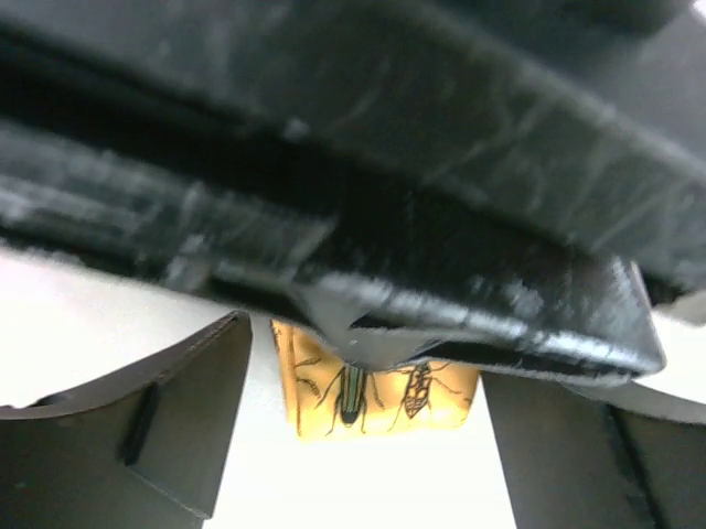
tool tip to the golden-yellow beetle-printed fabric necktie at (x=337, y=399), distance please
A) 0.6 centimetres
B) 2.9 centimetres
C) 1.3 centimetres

B) 2.9 centimetres

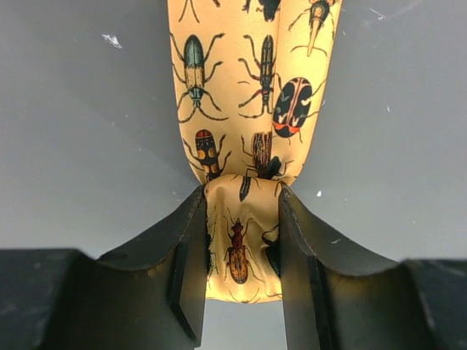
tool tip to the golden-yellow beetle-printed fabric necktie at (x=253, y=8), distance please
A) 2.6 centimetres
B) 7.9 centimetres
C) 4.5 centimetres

B) 7.9 centimetres

